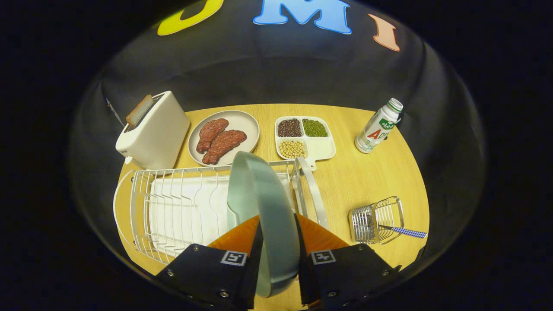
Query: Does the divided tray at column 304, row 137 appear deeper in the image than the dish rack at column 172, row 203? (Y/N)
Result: Y
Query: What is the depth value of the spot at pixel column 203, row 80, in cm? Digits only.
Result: 38.3
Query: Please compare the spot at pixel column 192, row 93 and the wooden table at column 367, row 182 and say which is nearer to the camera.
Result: wooden table at column 367, row 182
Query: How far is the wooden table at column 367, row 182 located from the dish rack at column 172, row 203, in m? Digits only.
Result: 0.483
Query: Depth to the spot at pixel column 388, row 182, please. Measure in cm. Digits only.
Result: 31.6
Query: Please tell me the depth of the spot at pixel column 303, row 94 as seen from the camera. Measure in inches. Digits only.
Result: 20.8
